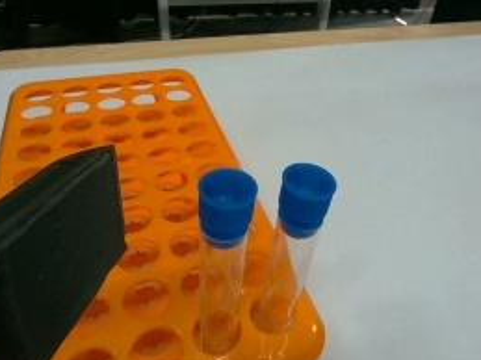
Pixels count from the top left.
Query: If I drew a straight line from the blue cap at (227, 184) to the orange plastic rack at (142, 112), how long would it be (cm)?
Result: 17.4 centimeters
Query: Teleop here, how wide is the blue cap at (227, 184) so I can set the jaws (cm)?
Result: 1.4 centimeters
Query: Can you estimate how long the blue cap at (227, 184) is (cm)?
Result: 2.2 centimeters
Query: At what distance from the camera does the blue cap at (227, 184) appear (cm)?
Result: 11.2 centimeters
